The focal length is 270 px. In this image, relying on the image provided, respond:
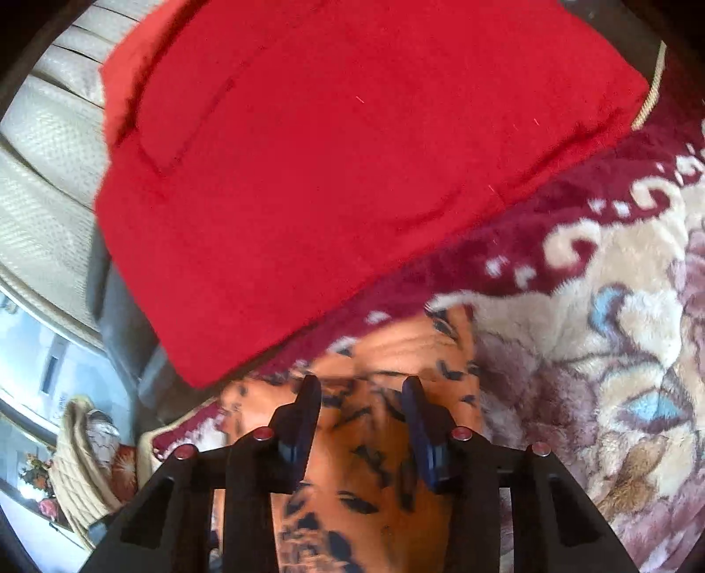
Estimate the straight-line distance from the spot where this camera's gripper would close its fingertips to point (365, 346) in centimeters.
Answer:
2.9

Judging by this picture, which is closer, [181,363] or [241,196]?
[241,196]

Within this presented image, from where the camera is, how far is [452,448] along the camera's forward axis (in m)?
0.07

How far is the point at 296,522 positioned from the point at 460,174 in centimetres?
27.3

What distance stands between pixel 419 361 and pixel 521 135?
211mm

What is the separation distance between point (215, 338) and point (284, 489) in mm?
362

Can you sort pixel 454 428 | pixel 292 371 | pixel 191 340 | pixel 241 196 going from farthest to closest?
pixel 191 340 → pixel 241 196 → pixel 292 371 → pixel 454 428

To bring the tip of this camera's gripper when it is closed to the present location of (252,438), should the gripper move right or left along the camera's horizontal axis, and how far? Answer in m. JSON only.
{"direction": "left", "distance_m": 0.034}

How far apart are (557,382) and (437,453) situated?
0.318 ft

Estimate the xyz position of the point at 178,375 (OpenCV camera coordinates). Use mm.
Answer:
(-346, 126, 430)

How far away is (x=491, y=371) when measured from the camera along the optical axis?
0.14m

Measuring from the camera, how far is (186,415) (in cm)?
49.9

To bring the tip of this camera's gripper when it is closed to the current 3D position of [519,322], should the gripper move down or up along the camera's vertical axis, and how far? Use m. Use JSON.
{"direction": "up", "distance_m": 0.028}

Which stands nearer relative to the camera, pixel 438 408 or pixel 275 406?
pixel 438 408

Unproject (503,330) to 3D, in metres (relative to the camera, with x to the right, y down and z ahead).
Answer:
(0.091, 0.013, 0.151)

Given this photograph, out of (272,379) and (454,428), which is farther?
(272,379)

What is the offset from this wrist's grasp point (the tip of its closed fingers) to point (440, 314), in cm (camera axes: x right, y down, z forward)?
(4.6, -3.4, 1.8)

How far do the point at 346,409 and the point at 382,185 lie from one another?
0.19m

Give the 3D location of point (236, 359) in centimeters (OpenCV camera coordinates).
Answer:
(-18.2, 7.4, 37.6)

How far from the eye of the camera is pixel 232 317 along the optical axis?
0.35 m

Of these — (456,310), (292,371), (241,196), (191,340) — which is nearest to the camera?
(456,310)

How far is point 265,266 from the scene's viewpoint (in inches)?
11.85

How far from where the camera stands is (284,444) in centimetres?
7.4

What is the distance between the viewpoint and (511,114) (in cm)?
16.1

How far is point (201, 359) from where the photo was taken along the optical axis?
392mm

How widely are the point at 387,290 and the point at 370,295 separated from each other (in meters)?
0.02

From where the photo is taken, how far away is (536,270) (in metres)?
0.15
